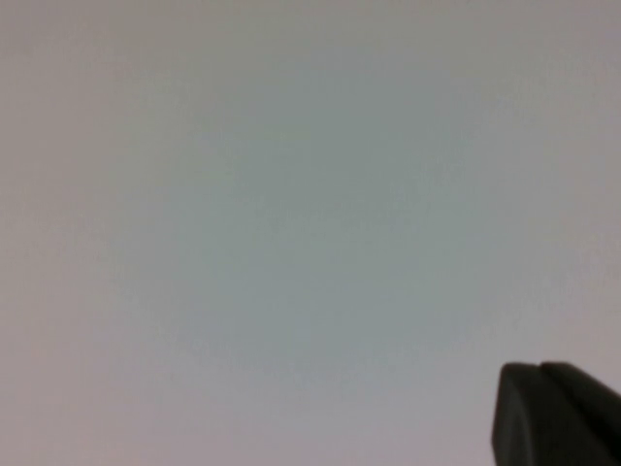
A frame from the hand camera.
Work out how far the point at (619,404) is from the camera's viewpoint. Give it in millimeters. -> From the lens, the point at (619,404) is about 97 mm away.
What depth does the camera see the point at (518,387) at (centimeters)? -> The camera is separated from the point at (518,387) by 10.4 cm.
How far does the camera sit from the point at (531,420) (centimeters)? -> Looking through the camera, the point at (531,420) is about 9.3 cm away.
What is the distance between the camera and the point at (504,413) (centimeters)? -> From where the picture was taken, the point at (504,413) is about 11.3 cm away.
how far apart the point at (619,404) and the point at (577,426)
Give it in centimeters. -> Measured point to point, the point at (619,404) and the point at (577,426) are 1.3 cm apart.
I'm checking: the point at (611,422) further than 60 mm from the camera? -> yes
